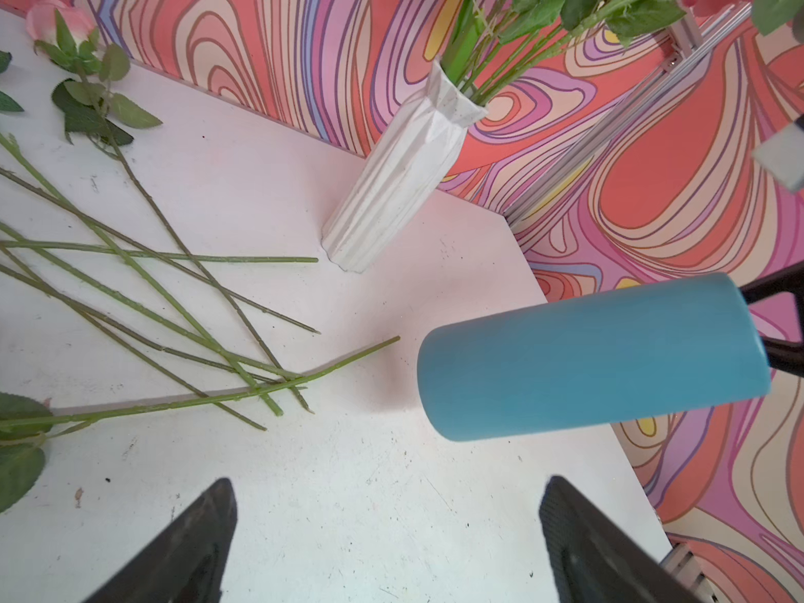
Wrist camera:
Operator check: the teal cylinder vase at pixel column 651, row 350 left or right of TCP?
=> Right
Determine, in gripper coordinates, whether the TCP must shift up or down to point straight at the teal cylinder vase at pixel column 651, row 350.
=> Down
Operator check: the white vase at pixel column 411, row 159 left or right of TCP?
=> Right
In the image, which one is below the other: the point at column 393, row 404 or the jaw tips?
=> The jaw tips
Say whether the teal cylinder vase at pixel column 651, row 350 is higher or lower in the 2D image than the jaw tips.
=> Higher
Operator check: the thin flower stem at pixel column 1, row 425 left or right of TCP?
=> Left
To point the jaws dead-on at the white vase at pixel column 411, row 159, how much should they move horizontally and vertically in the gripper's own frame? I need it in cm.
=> 2.4cm to the right, then 5.2cm up
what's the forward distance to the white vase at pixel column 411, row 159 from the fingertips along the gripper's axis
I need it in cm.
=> Roughly 31.0cm
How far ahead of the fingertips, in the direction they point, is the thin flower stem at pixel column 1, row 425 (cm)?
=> Roughly 8.9cm
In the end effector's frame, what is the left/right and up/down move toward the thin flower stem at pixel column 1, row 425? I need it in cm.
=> 22.8cm to the left, then 6.4cm down
